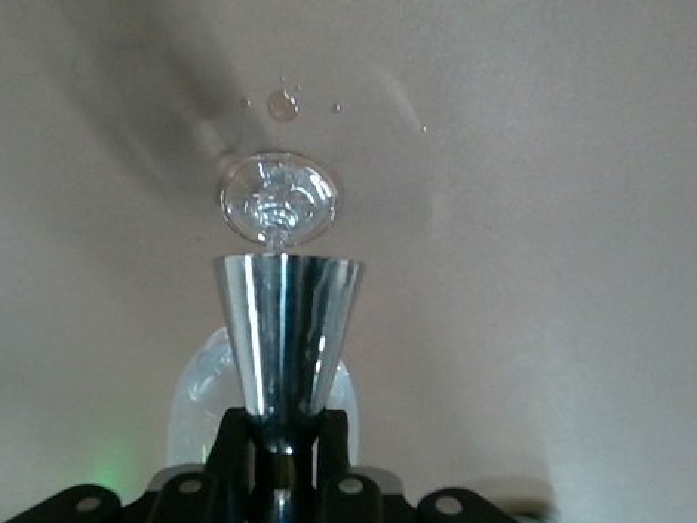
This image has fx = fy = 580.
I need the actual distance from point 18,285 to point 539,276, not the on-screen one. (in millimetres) 348 mm
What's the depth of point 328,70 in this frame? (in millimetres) 277 mm
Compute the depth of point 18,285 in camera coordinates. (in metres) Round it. 0.37 m
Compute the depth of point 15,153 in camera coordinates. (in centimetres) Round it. 30 cm
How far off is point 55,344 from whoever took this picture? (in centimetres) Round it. 42 cm
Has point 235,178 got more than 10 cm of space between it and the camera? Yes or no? Yes
